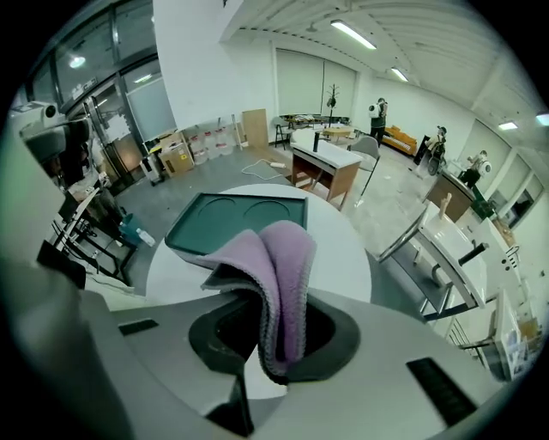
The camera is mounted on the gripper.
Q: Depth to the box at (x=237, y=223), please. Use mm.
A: 217 millimeters
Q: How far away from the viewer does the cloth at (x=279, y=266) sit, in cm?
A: 8.9 centimeters
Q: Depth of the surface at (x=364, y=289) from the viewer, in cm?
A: 18.9 centimeters
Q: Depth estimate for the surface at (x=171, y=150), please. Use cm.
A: 169.3 centimeters
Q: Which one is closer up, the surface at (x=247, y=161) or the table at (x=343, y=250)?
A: the table at (x=343, y=250)
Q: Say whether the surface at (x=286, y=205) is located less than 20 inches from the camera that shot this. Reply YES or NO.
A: YES
